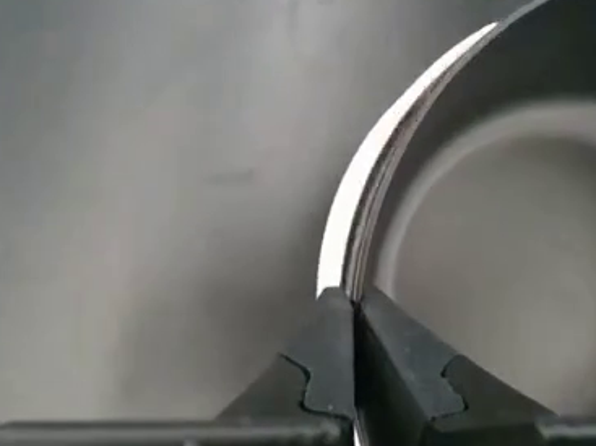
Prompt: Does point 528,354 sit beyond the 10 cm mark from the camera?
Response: Yes.

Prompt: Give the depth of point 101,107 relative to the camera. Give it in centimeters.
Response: 19.6 cm.

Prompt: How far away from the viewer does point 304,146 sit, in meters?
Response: 0.202 m.

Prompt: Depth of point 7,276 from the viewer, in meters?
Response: 0.187 m.

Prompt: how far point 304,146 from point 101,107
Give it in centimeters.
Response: 7.7 cm.

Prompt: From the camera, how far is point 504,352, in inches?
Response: 6.0 in.

